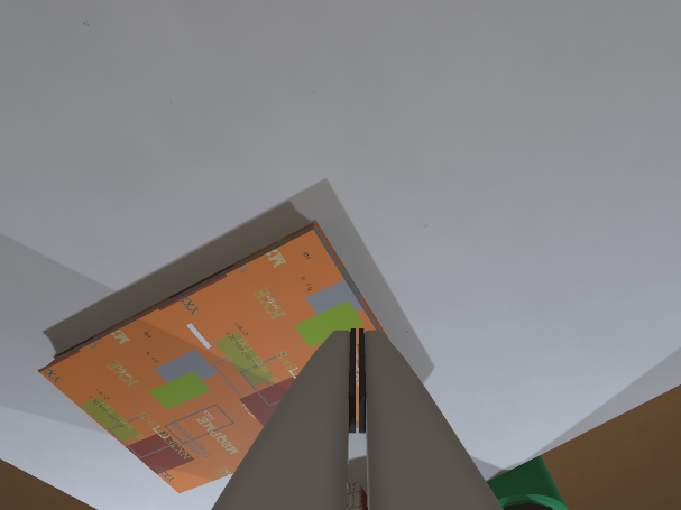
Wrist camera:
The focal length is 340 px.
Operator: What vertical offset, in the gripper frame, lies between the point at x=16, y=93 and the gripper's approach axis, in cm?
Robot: 6.8 centimeters up.
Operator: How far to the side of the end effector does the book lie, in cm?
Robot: 10.1 centimeters left.
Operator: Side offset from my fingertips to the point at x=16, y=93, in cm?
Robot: 19.0 centimeters left.
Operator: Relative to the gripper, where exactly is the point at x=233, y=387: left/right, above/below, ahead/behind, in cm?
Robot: 9.1 centimeters left, 13.2 centimeters down, 10.9 centimeters forward.
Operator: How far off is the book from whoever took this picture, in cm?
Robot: 24.5 centimeters.
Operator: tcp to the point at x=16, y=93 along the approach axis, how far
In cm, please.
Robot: 12.5 centimeters.
